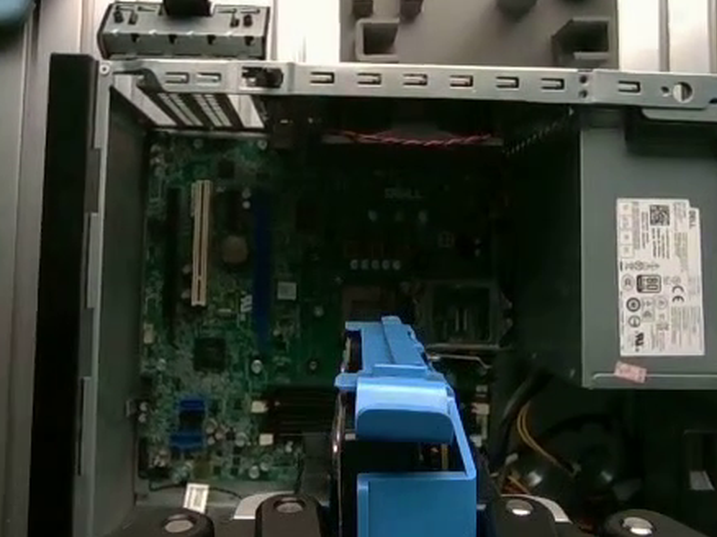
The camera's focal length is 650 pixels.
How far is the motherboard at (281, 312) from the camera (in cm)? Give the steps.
Actual size ≈ 24.8 cm
Edges: (143, 309), (508, 317)
Size in the image = √((508 − 143)² + (317 − 309)²) = 365 px
Depth = focal length × actual size / size in the image = 650 × 24.8 / 365 = 44.2 cm
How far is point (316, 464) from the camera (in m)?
0.14
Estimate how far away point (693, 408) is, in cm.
33.3
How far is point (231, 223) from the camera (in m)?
0.45
